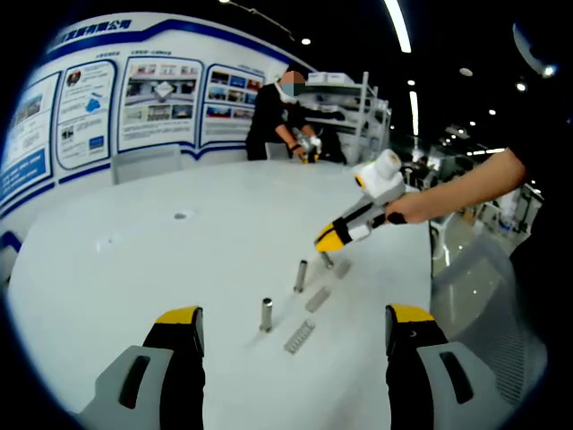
> Tell me whether the point at (381, 325) is closer to the camera than the person at (278, 107).
Yes.
> Depth reading at the point at (176, 138) in m?
1.71
> Is the gap between the camera and the point at (355, 161) smaller than 5 m?
Yes.
> How much more remote from the camera is the point at (411, 148) than the point at (295, 209) in m?
3.29
> Which one is farther, camera-wise: the point at (377, 362) or the point at (206, 156)?
point at (206, 156)
